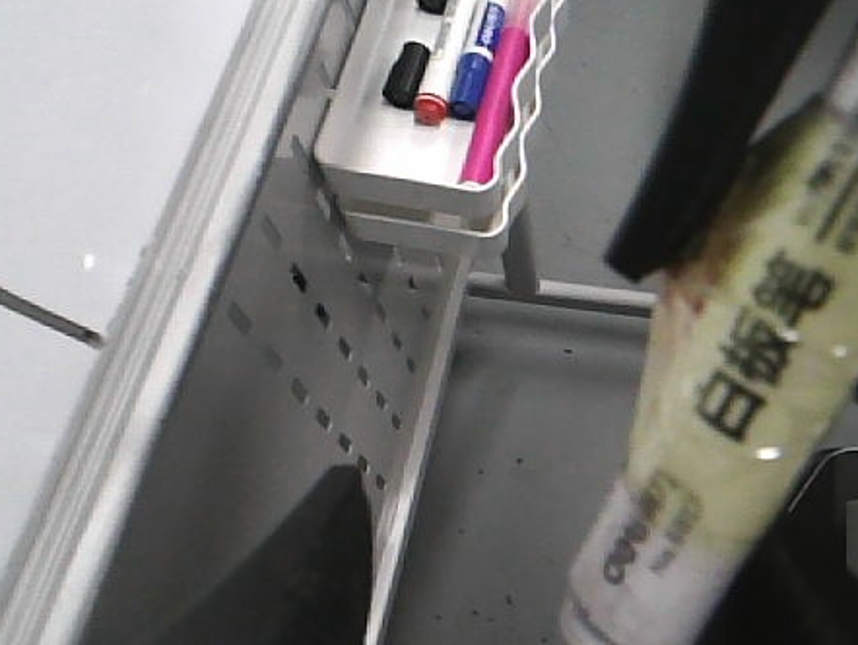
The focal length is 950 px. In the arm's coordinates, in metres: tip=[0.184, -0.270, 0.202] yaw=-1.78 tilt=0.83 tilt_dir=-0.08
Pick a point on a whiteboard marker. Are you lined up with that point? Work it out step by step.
Whiteboard marker: pixel (692, 537)
Going straight down, the gripper lands at: (546, 562)
Error right in the picture ~ 0.019 m
Error up in the picture ~ 0.000 m
Picture right, in the arm's axes = (cos(yaw), sin(yaw)) = (cos(-1.78), sin(-1.78)) = (-0.208, -0.978)
Picture up, in the arm's axes = (-sin(yaw), cos(yaw)) = (0.978, -0.208)
Move = error right * picture right + error up * picture up = 0.019 * (-0.208, -0.978) + 0.000 * (0.978, -0.208) = (-0.004, -0.019) m
New position = tip + move = (0.184, -0.270) + (-0.004, -0.019) = (0.180, -0.289) m
Length of the move = sqrt((-0.004)**2 + (-0.019)**2) = 0.019 m
Lined up (within 0.02 m)? 0.019 < 0.02, so yes
